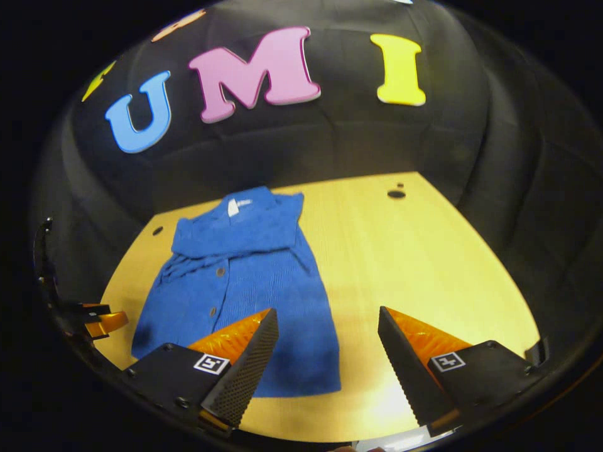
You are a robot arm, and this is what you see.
Which is nearer to the camera, would you say: the spot at pixel column 440, row 164 or the spot at pixel column 445, row 241?
Weighing the spot at pixel column 440, row 164 against the spot at pixel column 445, row 241 for camera distance, the nearer is the spot at pixel column 445, row 241.

Taking depth into account, what's the distance between the spot at pixel column 422, row 103 and the spot at pixel column 394, row 133 (cm)?
The straight-line distance between the spot at pixel column 422, row 103 and the spot at pixel column 394, row 133 is 15.8 cm.

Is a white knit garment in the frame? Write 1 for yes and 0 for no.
0

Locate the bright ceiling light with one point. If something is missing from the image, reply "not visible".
not visible

Estimate the distance that separates the spot at pixel column 470, row 228 and the garment near column 248, row 282. Measure in cm. If something is missing from the image, reply "not visible".
From the spot at pixel column 470, row 228 to the garment near column 248, row 282 it is 53.7 cm.

